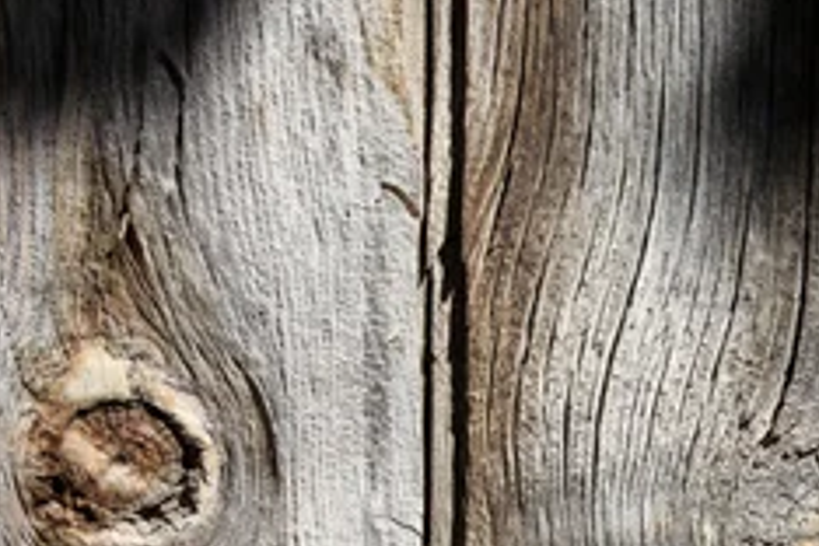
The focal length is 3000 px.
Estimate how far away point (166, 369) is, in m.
0.69
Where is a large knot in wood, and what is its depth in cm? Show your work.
Pixel: (117, 453)
Edge pixels: (54, 376), (180, 530)
Size in pixels = √((180 − 54)² + (530 − 376)²) = 199 px
Physical size ≈ 4.6 cm
Depth = focal length × physical size ÷ size in pixels = 3000 × 4.6 ÷ 199 = 69.3 cm
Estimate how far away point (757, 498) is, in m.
0.69
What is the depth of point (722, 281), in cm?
69.2
